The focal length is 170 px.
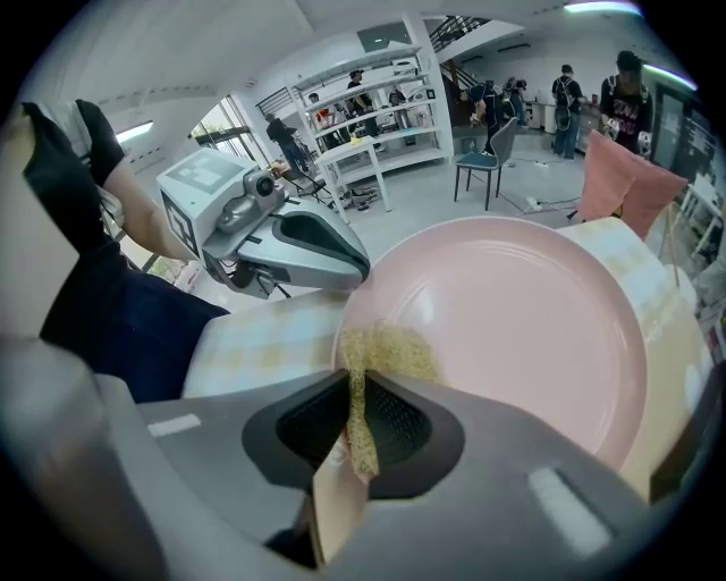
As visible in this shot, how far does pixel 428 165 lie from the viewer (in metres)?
2.388

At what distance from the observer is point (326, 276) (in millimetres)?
136

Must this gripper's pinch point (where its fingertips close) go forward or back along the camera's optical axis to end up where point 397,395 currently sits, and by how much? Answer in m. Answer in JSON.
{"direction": "back", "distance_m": 0.035}

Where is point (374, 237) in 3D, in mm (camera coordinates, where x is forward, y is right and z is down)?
(1634, 156, -465)

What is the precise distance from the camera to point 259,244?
0.416 ft

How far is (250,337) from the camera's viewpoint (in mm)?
218

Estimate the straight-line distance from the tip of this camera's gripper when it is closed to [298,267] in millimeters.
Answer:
81

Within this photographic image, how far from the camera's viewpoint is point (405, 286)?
0.173 m

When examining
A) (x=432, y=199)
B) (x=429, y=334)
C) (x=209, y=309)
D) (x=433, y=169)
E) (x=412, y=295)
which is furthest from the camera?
(x=433, y=169)

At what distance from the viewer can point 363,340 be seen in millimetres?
121

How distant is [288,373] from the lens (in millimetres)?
164

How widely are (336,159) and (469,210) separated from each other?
1359 millimetres

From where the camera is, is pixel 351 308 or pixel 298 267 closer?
pixel 298 267

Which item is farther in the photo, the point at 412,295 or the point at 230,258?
the point at 412,295

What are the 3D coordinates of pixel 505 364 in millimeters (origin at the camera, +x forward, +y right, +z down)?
(113, 126, 68)

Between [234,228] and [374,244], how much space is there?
1515 millimetres

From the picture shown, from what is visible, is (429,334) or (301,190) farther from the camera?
(301,190)

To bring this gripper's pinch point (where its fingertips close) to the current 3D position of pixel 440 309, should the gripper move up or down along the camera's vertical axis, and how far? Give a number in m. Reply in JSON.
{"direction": "up", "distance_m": 0.030}

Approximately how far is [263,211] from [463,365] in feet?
0.738

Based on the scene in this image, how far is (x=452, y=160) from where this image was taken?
2242mm

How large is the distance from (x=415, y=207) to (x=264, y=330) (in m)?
1.917

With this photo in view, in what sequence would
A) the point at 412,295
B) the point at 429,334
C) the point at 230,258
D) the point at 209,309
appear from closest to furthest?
the point at 230,258
the point at 429,334
the point at 412,295
the point at 209,309

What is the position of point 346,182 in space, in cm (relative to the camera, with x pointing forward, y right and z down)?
(245.9, -19.5, -162.6)

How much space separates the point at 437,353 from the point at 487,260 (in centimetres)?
10.9

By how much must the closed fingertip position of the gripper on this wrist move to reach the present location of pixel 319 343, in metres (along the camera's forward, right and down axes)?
(0.068, -0.035, 0.009)

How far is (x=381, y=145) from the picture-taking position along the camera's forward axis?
2.783 meters

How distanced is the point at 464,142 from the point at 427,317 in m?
3.848
